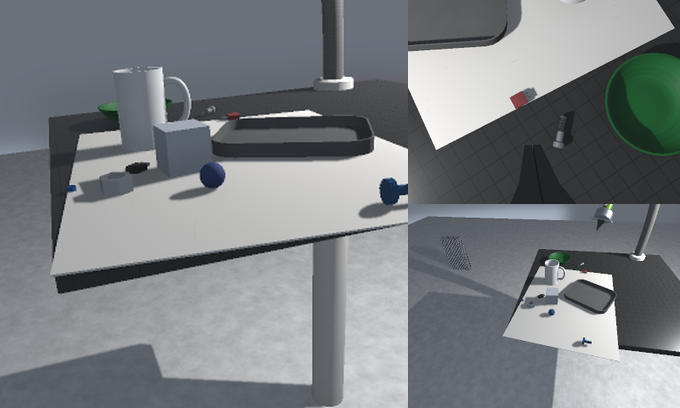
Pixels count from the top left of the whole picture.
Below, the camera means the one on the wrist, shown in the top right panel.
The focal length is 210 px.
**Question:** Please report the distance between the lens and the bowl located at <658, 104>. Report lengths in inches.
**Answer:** I'd estimate 13.6 in.

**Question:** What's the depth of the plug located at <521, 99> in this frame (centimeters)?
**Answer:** Maybe 31.1 cm.

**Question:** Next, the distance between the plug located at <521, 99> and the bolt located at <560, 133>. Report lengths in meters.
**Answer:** Around 0.076 m, point to point.

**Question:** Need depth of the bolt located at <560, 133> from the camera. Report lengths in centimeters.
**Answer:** 31.2 cm, roughly.

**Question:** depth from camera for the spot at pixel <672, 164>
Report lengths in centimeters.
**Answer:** Estimated at 34.2 cm.

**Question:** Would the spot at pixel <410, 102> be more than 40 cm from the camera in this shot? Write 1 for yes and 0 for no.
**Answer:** 0

